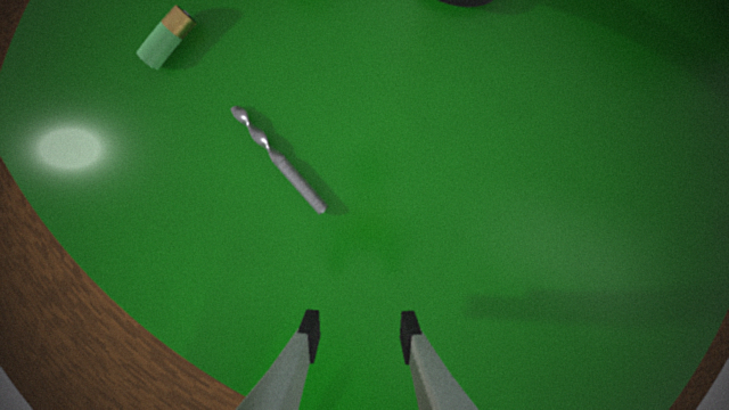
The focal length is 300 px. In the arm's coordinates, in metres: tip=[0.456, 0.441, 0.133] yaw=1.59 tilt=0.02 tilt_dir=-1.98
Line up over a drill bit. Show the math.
Drill bit: at (281, 163)
Spot straight below the gripper: (362, 287)
Error right in the image ~ -0.055 m
Error up in the image ~ 0.089 m
Image right, in the arm's axes = (cos(yaw), sin(yaw)) = (cos(1.59), sin(1.59)) = (-0.019, 1.000)
Image up, in the arm's axes = (-sin(yaw), cos(yaw)) = (-1.000, -0.019)
Move = error right * image right + error up * image up = -0.055 * (-0.019, 1.000) + 0.089 * (-1.000, -0.019) = (-0.088, -0.057) m
New position = tip + move = (0.456, 0.441) + (-0.088, -0.057) = (0.368, 0.384) m
Distance to move = sqrt((-0.088)**2 + (-0.057)**2) = 0.105 m
Lined up before moving (within 0.02 m)? 0.105 >= 0.02, so no
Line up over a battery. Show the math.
Battery: at (165, 37)
Spot straight below the gripper: (362, 287)
Error right in the image ~ -0.155 m
Error up in the image ~ 0.192 m
Image right, in the arm's axes = (cos(yaw), sin(yaw)) = (cos(1.59), sin(1.59)) = (-0.019, 1.000)
Image up, in the arm's axes = (-sin(yaw), cos(yaw)) = (-1.000, -0.019)
Move = error right * image right + error up * image up = -0.155 * (-0.019, 1.000) + 0.192 * (-1.000, -0.019) = (-0.189, -0.159) m
New position = tip + move = (0.456, 0.441) + (-0.189, -0.159) = (0.267, 0.282) m
Distance to move = sqrt((-0.189)**2 + (-0.159)**2) = 0.247 m
Lined up before moving (within 0.02 m)? 0.247 >= 0.02, so no
